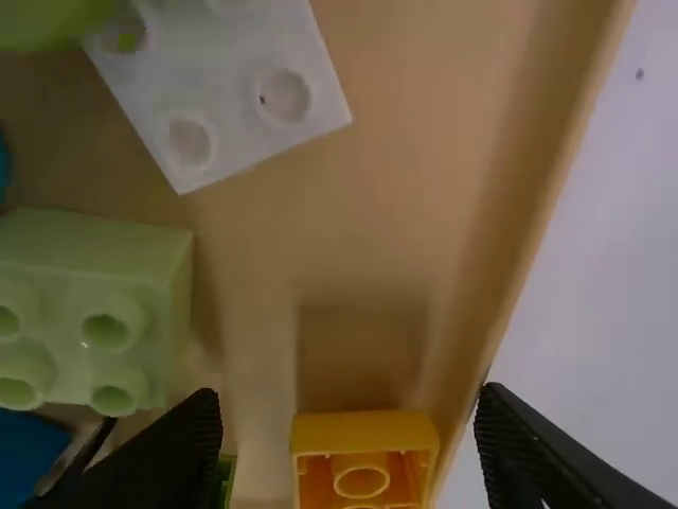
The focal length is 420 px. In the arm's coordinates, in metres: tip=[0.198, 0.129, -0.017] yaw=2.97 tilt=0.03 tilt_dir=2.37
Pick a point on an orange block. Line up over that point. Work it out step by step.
Orange block: pixel (362, 434)
Spot straight below the gripper: (350, 408)
Offset right in the image ~ 0.003 m
Offset up in the image ~ 0.001 m
Image right, in the arm's axes = (cos(yaw), sin(yaw)) = (cos(2.97), sin(2.97)) = (-0.985, 0.171)
Image up, in the arm's axes = (-sin(yaw), cos(yaw)) = (-0.171, -0.985)
Move = offset right * image right + offset up * image up = 0.003 * (-0.985, 0.171) + 0.001 * (-0.171, -0.985) = (-0.003, 0.000) m
Target = tip + move = (0.198, 0.129) + (-0.003, 0.000) = (0.195, 0.129) m
Distance to move = sqrt((-0.003)**2 + 0.000**2) = 0.003 m
Already lined up (within 0.02 m)? 0.003 < 0.02, so yes
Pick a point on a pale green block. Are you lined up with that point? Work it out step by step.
Pale green block: pixel (89, 309)
Spot straight below the gripper: (350, 408)
Offset right in the image ~ -0.041 m
Offset up in the image ~ 0.037 m
Image right, in the arm's axes = (cos(yaw), sin(yaw)) = (cos(2.97), sin(2.97)) = (-0.985, 0.171)
Image up, in the arm's axes = (-sin(yaw), cos(yaw)) = (-0.171, -0.985)
Move = offset right * image right + offset up * image up = -0.041 * (-0.985, 0.171) + 0.037 * (-0.171, -0.985) = (0.034, -0.043) m
Target = tip + move = (0.198, 0.129) + (0.034, -0.043) = (0.232, 0.086) m
Distance to move = sqrt(0.034**2 + (-0.043)**2) = 0.055 m
Lined up (within 0.02 m)? 0.055 >= 0.02, so no
